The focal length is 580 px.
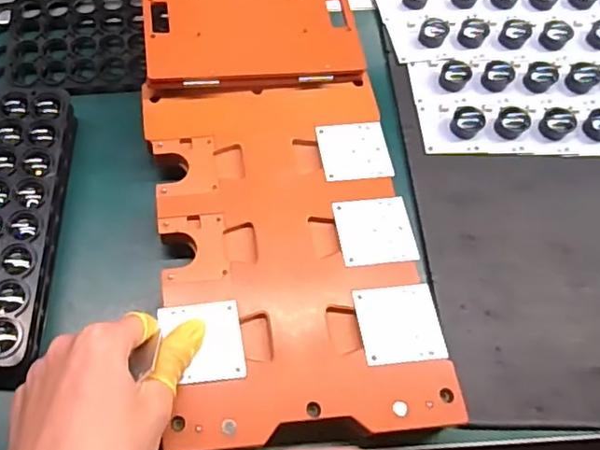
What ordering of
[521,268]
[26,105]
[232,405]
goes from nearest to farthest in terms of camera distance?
1. [232,405]
2. [26,105]
3. [521,268]

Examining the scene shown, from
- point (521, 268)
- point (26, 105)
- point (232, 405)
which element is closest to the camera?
point (232, 405)

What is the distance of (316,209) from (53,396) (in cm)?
19.7

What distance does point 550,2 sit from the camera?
0.525 m

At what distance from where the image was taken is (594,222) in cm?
45.9

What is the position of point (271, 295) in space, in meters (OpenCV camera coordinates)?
(-0.021, 0.042, 0.367)

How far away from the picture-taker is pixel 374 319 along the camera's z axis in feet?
1.210

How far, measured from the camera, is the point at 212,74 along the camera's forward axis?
0.405 meters

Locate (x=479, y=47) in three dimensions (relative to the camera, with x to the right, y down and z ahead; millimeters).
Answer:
(143, -149, 501)

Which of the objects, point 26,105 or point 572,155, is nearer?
point 26,105

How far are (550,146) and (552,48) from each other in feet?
0.318

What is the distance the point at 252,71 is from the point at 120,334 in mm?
209

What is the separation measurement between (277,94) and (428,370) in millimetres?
206

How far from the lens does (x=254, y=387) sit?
345 millimetres

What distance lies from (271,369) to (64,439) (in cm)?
12.5

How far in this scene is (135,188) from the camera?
0.430m

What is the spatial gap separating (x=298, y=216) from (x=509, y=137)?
183mm

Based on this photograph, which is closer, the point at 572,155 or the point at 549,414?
the point at 549,414

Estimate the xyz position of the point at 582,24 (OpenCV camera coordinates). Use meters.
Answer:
(0.231, -0.171, 0.522)

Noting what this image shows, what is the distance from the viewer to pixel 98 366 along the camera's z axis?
28.7 centimetres

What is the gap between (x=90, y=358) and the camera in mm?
289

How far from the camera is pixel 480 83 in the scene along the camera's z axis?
484 millimetres

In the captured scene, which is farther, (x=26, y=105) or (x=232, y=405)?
(x=26, y=105)
